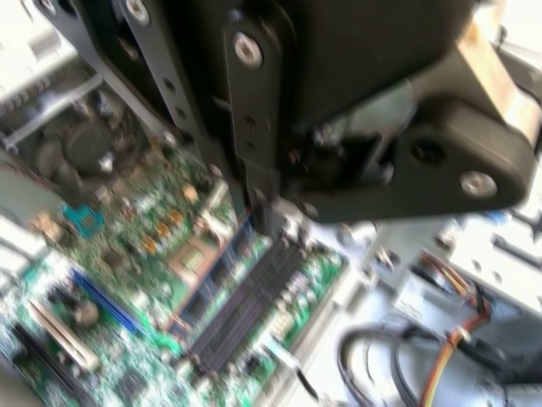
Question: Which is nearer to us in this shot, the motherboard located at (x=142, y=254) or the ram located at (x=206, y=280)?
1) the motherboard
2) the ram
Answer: 2)

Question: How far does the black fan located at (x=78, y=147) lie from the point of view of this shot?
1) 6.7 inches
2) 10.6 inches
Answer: 2)

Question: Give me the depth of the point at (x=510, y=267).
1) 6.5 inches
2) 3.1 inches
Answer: 1)

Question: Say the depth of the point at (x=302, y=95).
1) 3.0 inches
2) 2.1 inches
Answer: 1)

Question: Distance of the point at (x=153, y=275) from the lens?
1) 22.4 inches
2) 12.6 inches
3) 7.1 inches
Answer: 2)

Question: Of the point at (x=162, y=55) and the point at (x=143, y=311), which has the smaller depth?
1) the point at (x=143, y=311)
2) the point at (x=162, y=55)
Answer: 2)

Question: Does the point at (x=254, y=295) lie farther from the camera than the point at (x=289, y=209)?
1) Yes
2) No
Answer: 1)

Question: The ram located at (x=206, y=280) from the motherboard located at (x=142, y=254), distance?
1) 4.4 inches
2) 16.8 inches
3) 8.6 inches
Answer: 3)

